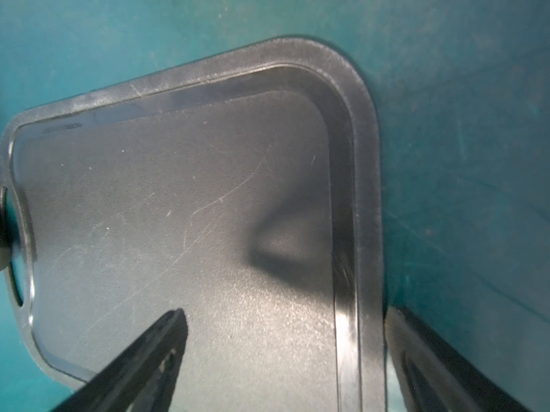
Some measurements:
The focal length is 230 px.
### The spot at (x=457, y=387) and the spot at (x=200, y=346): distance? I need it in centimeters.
12.4 centimeters.

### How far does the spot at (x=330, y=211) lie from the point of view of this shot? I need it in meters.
0.101 meters.

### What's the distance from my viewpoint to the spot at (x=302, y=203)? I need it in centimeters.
10.6 centimeters.

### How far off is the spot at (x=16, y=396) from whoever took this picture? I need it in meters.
0.234 meters.

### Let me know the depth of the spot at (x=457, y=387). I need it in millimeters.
63 millimeters.

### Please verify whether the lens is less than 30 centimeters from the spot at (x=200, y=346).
Yes.

